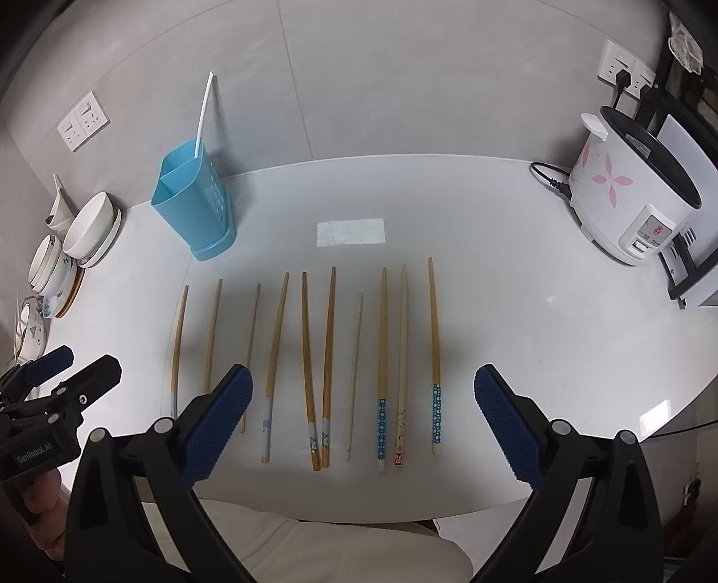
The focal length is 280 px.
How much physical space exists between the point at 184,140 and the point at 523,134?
0.630m

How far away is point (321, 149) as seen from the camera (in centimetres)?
44.4

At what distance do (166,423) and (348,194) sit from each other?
40.8cm

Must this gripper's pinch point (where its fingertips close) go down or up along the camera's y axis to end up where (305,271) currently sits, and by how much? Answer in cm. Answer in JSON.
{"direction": "up", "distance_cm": 6.3}

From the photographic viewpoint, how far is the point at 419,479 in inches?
9.25

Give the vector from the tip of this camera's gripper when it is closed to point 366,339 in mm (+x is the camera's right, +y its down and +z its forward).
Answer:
(-1, 17, 181)

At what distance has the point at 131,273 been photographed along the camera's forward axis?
0.389 metres

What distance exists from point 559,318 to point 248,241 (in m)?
0.459

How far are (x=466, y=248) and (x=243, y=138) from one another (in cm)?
41.4

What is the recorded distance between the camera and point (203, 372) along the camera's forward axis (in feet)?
0.986

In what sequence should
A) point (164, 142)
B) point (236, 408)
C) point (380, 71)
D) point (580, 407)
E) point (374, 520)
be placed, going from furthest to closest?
1. point (164, 142)
2. point (380, 71)
3. point (580, 407)
4. point (374, 520)
5. point (236, 408)

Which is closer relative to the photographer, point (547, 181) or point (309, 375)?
point (309, 375)

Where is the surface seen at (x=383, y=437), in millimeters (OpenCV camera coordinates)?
(17, 150, 259)

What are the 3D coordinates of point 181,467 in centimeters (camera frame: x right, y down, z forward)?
(-5.1, 4.8, 5.2)

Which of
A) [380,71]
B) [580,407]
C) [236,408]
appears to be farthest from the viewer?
[380,71]

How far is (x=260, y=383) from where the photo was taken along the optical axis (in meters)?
0.293

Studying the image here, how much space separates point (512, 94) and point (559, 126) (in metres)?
0.130

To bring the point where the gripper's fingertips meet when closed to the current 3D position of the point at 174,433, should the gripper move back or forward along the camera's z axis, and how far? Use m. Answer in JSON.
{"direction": "back", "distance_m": 0.071}

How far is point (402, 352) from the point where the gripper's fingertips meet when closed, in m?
0.178

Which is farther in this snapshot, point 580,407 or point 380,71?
point 380,71

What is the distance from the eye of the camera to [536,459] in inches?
2.23

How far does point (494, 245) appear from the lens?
359 mm

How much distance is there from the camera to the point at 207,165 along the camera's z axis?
13.15 inches

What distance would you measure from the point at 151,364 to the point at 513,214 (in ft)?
1.969

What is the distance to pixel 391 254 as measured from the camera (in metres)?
0.360

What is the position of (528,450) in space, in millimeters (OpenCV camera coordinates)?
(48, 47, 62)
